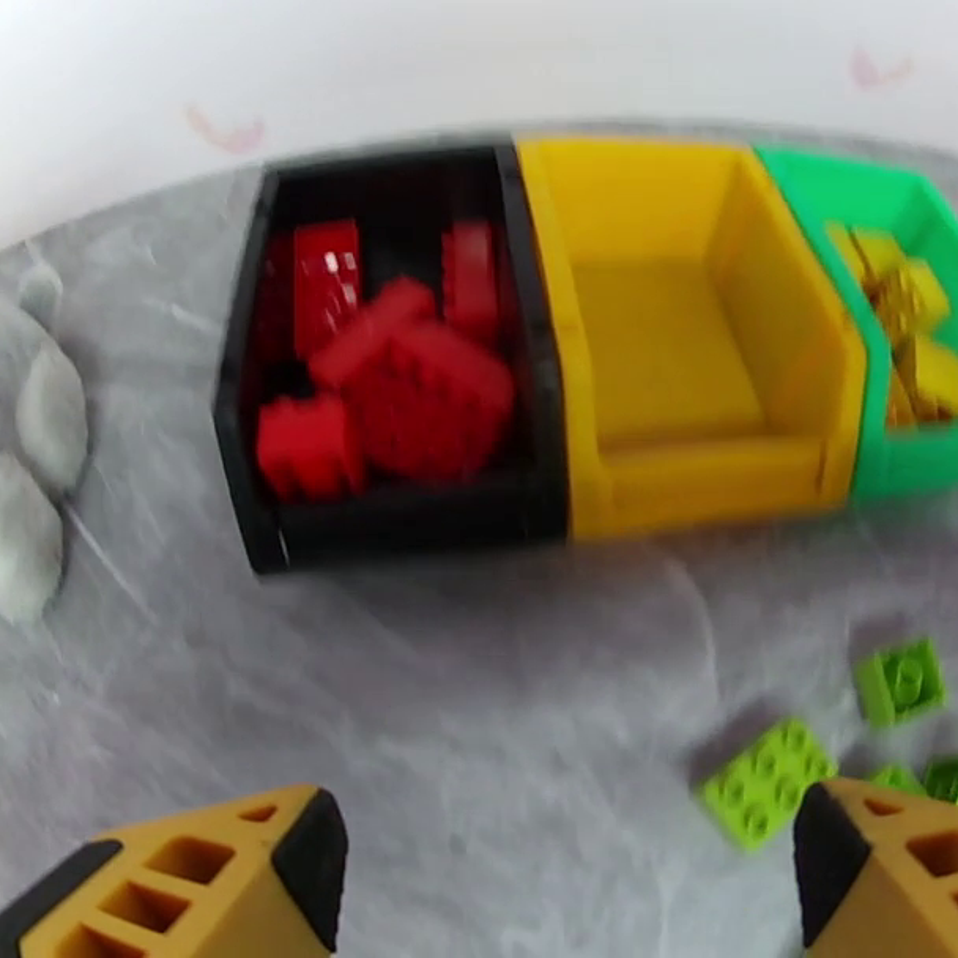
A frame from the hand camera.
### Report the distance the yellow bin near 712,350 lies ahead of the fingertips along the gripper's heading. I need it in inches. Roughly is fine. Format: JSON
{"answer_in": 10}

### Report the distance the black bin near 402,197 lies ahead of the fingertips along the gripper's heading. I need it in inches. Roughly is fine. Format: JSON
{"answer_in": 10}

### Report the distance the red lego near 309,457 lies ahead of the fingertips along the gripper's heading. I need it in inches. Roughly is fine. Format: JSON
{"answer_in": 5}

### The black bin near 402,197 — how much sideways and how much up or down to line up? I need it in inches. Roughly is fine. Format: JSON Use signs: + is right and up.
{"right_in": -3, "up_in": 3}

